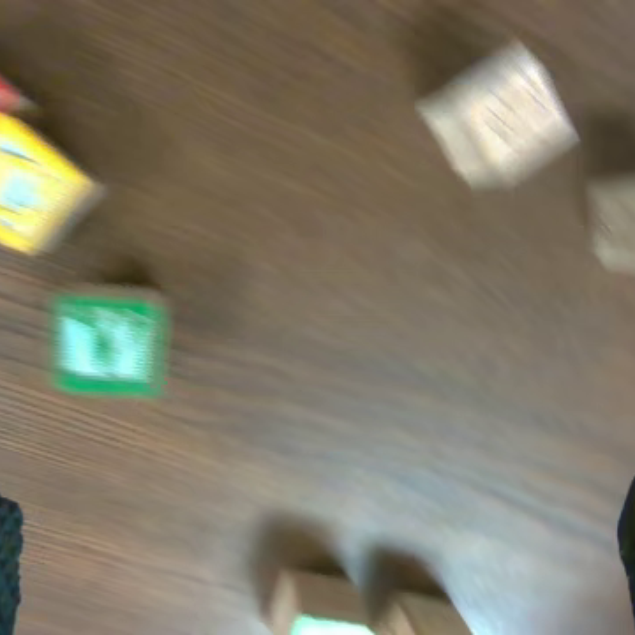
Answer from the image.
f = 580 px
### How far is the green-topped cube at (x=112, y=327) beyond where the jaws currently end, along the gripper axis? Use a full sentence.
Along where the gripper points, the separation between its tips and the green-topped cube at (x=112, y=327) is 8.8 centimetres.

### How much do the fingers need to go left or right to get in line with the green-topped cube at (x=112, y=327)? Use a full sentence.
To line the gripper up with the green-topped cube at (x=112, y=327), it needs to move 5.8 centimetres to the left.

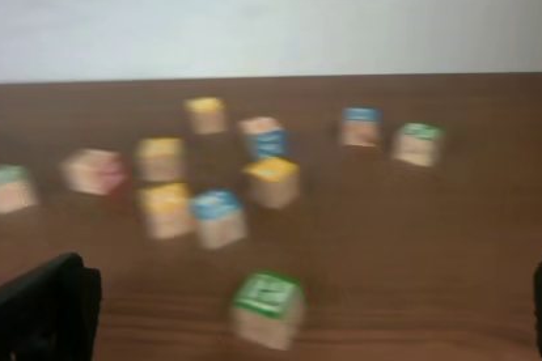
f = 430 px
### How far is the green-topped cube at (x=269, y=301) beyond where the jaws currently end, along the gripper axis? Use a full sentence.
Along where the gripper points, the separation between its tips and the green-topped cube at (x=269, y=301) is 11.5 centimetres.

### How much do the fingers need to go left or right to get in line with the green-topped cube at (x=269, y=301)? Use a full sentence.
To line the gripper up with the green-topped cube at (x=269, y=301), it needs to move 1.7 centimetres to the left.

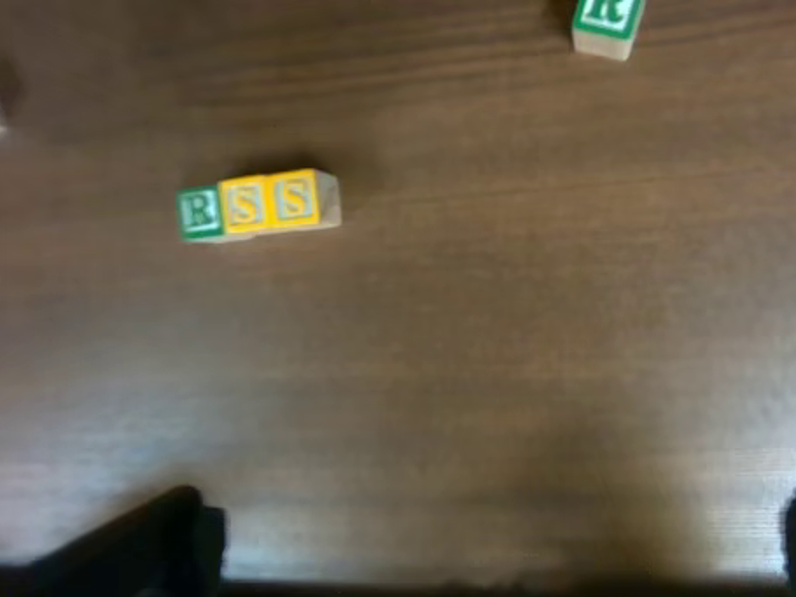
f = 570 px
### How far is the green-topped cube at (x=600, y=28) beyond where the jaws currently end, along the gripper axis? Use a full sentence.
Along where the gripper points, the separation between its tips and the green-topped cube at (x=600, y=28) is 24.3 centimetres.

### How much do the fingers need to go left or right to get in line with the green-topped cube at (x=600, y=28)? Use a full sentence.
To line the gripper up with the green-topped cube at (x=600, y=28), it needs to move 6.0 centimetres to the right.

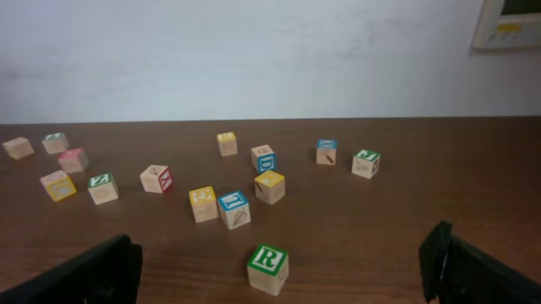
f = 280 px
### How far is the green-topped cube at (x=269, y=261) beyond where the jaws currently end, along the gripper axis? Use a full sentence.
Along where the gripper points, the separation between its tips and the green-topped cube at (x=269, y=261) is 11.9 centimetres.

